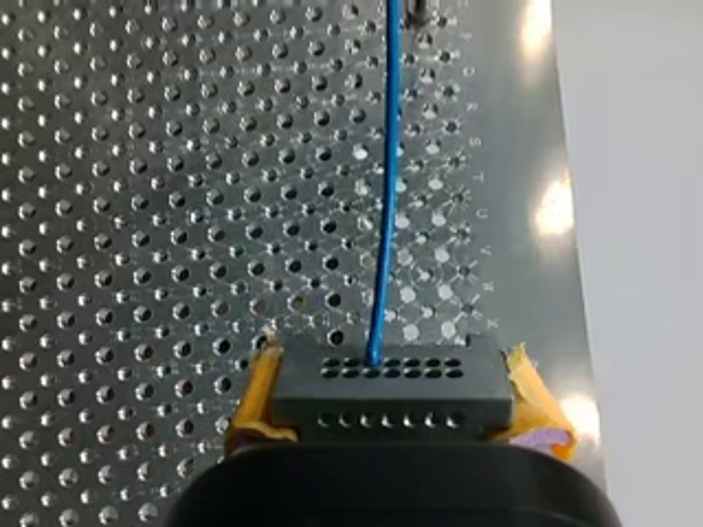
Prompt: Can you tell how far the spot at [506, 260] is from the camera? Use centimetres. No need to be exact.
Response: 35

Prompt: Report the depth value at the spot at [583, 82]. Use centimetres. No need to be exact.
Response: 38

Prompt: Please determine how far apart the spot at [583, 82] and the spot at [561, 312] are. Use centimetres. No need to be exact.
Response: 13

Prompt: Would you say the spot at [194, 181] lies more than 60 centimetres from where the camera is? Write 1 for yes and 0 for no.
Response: 0

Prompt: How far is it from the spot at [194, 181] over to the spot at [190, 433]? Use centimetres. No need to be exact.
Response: 13

